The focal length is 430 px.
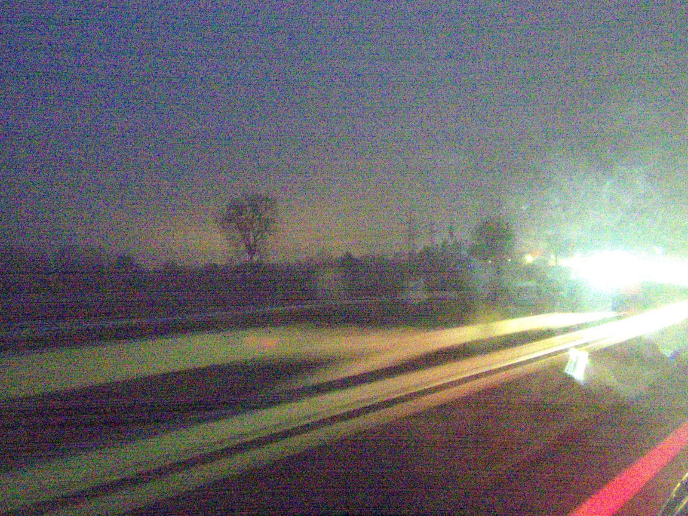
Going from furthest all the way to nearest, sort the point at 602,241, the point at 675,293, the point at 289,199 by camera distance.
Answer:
1. the point at 602,241
2. the point at 675,293
3. the point at 289,199

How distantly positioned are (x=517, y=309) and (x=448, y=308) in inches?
96.5

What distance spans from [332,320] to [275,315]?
1.16 m

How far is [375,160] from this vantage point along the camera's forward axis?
2.51m

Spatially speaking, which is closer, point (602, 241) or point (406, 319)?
point (406, 319)

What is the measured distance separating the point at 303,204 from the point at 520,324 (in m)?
10.3

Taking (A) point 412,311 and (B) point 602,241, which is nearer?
(A) point 412,311

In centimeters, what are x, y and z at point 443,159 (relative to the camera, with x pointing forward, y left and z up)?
(233, -55, 52)

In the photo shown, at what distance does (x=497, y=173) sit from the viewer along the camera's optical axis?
250cm

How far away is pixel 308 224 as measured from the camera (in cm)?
214

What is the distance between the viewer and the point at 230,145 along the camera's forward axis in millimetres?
1495

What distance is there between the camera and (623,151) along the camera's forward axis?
2431 millimetres

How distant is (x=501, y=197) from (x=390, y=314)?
738cm

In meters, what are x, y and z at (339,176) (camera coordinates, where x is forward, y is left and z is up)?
(2.24, 0.02, 0.41)

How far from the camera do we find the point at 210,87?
146 cm

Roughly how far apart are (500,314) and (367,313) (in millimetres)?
4143

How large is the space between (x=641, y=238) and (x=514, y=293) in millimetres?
80458

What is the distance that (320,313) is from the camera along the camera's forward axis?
9139mm

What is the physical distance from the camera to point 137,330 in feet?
22.7

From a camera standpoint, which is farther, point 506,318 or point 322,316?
point 506,318

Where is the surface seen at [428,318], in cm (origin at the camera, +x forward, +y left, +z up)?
(994, -198, -136)

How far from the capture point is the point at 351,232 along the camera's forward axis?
8.03 feet

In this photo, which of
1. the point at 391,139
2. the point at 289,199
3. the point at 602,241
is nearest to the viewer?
the point at 289,199
